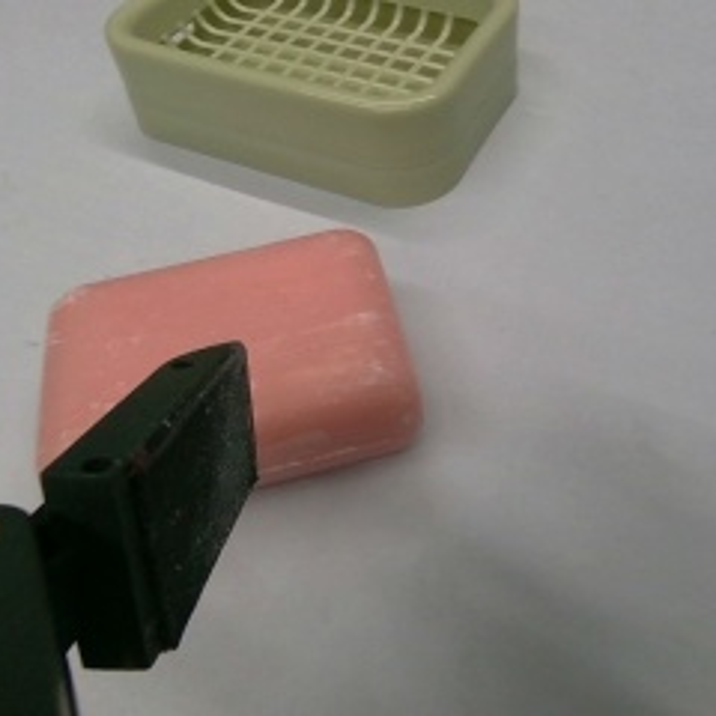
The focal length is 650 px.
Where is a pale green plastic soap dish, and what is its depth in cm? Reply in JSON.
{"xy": [341, 93], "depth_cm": 18.0}
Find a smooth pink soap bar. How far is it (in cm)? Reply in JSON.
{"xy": [290, 296], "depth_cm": 14.1}
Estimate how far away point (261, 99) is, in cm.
18.9
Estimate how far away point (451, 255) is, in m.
0.19
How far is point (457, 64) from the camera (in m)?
0.19
